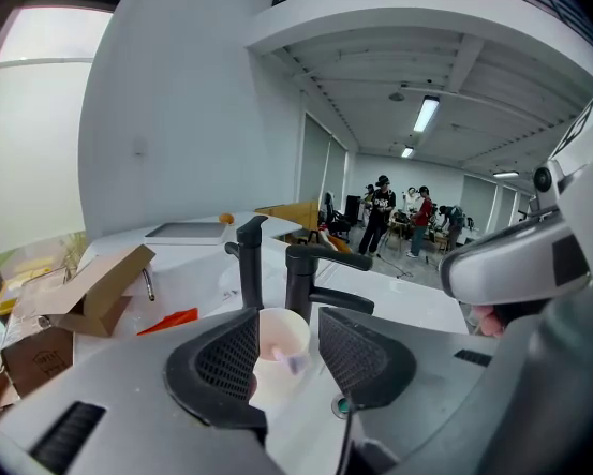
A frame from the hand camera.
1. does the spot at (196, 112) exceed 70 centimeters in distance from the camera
Yes
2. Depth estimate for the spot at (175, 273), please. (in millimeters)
415 millimeters
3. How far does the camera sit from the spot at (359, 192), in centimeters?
553.3 centimeters
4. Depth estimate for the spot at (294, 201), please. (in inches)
99.4 inches
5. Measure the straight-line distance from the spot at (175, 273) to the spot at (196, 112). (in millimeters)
1229 millimeters
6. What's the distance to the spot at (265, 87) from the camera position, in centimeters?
136.4 centimeters
